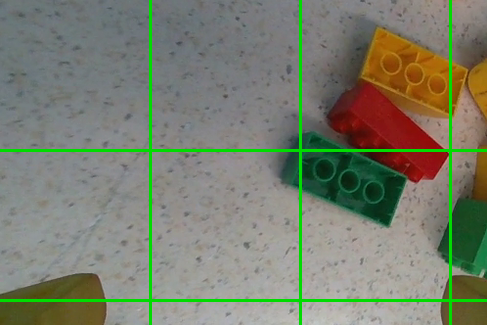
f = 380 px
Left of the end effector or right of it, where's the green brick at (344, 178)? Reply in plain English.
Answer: To reach the green brick at (344, 178), the hand has to go right.
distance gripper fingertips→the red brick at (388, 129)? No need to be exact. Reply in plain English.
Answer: The red brick at (388, 129) sits 139 mm from the gripper's fingertips.
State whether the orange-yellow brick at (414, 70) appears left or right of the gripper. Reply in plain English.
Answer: The side of the gripper that the orange-yellow brick at (414, 70) is on is the right.
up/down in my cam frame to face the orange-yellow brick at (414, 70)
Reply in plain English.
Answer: Pointing the TCP at the orange-yellow brick at (414, 70) means moving it in the image up.
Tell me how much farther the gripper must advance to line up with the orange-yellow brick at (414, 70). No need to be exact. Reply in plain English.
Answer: Projected onto the approach axis, the distance from the fingertips to the orange-yellow brick at (414, 70) comes to 158 mm.
